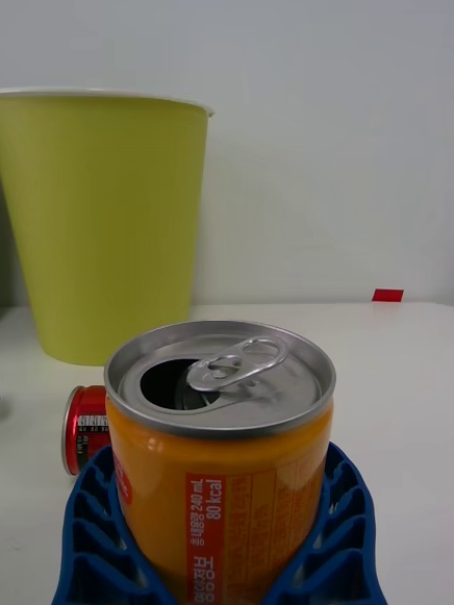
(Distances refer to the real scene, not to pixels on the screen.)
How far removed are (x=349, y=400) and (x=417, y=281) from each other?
330 mm

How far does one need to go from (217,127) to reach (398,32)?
9.28 inches

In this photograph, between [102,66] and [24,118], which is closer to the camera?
[24,118]

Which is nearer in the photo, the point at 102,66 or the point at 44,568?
the point at 44,568

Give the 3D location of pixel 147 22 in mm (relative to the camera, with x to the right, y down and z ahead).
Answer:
(-86, -304, 438)

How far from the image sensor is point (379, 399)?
34.3 cm

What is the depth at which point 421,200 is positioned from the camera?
0.55 meters

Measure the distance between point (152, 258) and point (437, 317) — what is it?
0.39 metres

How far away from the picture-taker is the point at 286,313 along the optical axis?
52.9 cm

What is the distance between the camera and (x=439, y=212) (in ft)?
1.85

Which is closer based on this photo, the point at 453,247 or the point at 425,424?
the point at 425,424

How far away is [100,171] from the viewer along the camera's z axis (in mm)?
311

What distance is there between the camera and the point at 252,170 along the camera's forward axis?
50.9 centimetres

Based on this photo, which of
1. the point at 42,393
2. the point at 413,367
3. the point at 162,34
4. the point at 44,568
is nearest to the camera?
the point at 44,568

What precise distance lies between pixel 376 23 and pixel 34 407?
0.54 metres

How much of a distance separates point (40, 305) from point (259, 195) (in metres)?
0.29

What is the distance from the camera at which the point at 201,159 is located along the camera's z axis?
1.235ft

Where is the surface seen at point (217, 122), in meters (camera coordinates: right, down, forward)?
(-0.012, -0.214, 0.483)

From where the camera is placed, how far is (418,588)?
0.19 meters

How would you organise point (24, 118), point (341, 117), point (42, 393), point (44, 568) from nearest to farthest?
1. point (44, 568)
2. point (24, 118)
3. point (42, 393)
4. point (341, 117)

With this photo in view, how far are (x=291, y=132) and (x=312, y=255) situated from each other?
0.16 m

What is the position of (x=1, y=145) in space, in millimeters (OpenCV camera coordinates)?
(-180, -126, 320)

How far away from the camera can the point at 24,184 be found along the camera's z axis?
0.32 metres
